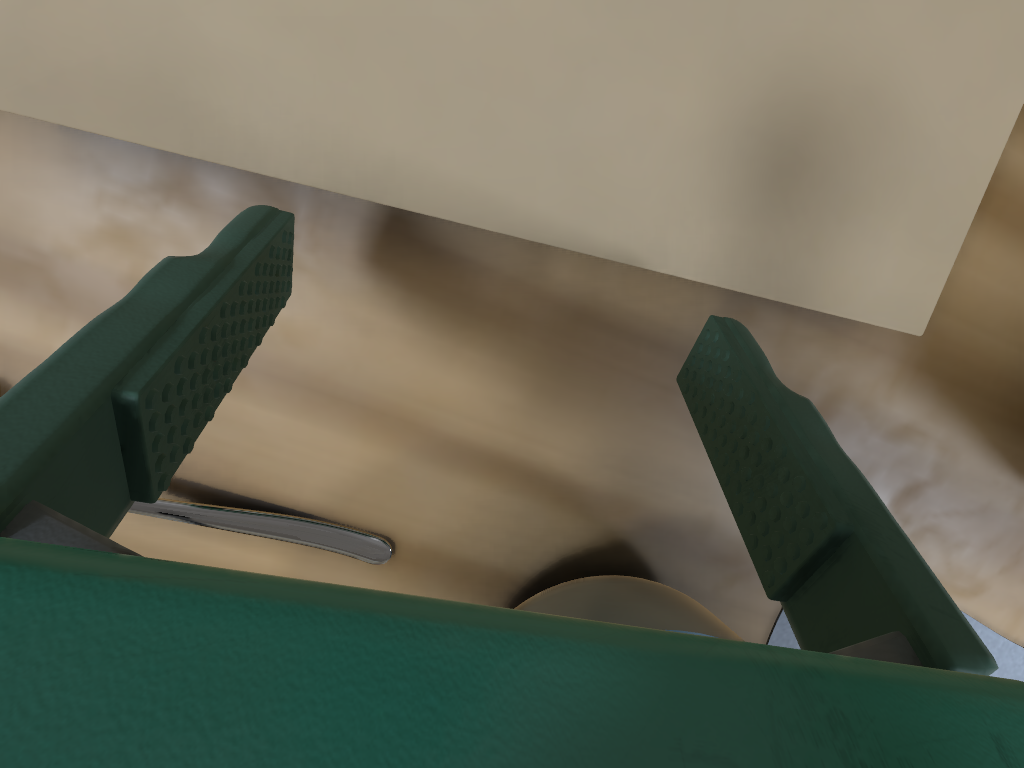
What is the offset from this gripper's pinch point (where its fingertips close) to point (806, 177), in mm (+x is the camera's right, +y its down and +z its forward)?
(86, -39, 17)

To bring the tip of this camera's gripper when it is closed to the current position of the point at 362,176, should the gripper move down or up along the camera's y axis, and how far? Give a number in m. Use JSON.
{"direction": "up", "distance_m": 0.035}

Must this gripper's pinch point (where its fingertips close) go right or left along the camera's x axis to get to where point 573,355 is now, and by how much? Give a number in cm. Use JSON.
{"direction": "right", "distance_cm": 2.4}

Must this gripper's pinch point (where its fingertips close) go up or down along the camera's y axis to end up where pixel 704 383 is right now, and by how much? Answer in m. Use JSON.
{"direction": "down", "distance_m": 0.020}

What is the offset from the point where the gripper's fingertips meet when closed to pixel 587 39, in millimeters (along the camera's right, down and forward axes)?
(21, -69, 1)

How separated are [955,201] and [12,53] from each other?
0.833ft

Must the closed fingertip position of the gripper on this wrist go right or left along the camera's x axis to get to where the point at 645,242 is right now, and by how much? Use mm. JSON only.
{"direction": "right", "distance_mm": 40}

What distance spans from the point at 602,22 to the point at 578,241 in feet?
0.179

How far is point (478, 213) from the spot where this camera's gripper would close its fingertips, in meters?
0.029

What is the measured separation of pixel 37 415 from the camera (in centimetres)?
6.7

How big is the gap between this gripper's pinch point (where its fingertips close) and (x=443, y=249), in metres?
0.050

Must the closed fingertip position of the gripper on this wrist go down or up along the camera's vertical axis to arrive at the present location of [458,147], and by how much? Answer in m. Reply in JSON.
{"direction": "up", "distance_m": 0.042}

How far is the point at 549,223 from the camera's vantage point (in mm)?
158

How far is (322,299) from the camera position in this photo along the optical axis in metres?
0.184

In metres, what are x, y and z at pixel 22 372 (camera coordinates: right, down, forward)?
(-0.157, -0.004, 0.181)

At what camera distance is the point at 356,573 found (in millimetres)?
214

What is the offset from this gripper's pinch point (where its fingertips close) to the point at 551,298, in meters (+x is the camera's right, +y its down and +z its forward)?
(0.015, -0.009, 0.047)

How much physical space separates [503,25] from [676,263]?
78 mm

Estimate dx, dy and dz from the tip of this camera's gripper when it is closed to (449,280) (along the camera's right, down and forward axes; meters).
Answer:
(-0.019, -0.014, 0.042)

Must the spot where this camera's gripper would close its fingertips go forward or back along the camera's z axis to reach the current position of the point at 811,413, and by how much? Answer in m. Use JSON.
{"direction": "back", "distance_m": 0.028}
